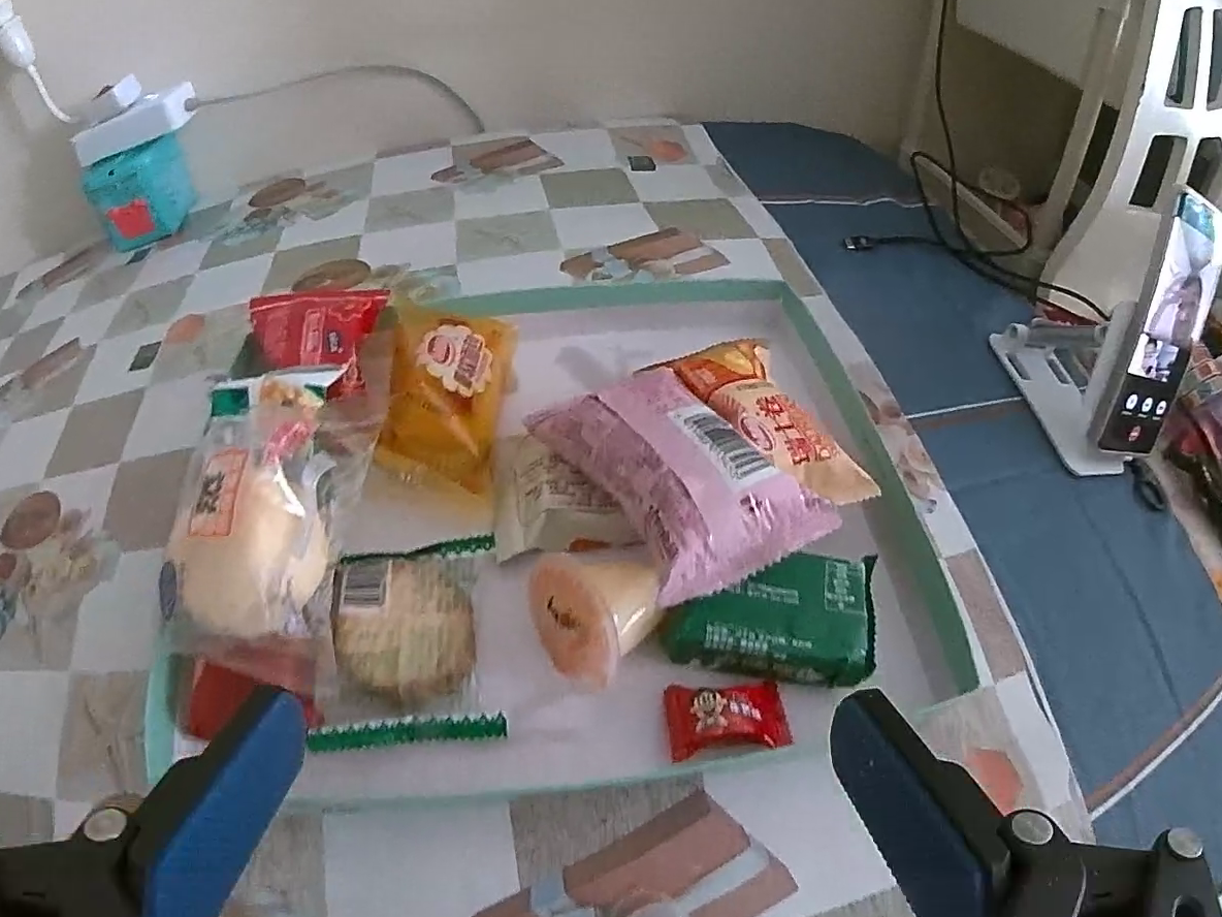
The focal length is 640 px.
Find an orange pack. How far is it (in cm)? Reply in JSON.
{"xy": [449, 397], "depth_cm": 24.6}
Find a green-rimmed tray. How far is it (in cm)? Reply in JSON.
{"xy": [881, 465], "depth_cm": 25.0}
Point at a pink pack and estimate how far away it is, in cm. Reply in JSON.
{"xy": [675, 477], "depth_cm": 19.4}
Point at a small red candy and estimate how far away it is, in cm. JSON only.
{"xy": [722, 717], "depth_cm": 19.6}
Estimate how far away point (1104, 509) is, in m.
0.26
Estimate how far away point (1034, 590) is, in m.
0.24
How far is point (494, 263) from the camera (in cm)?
37.5
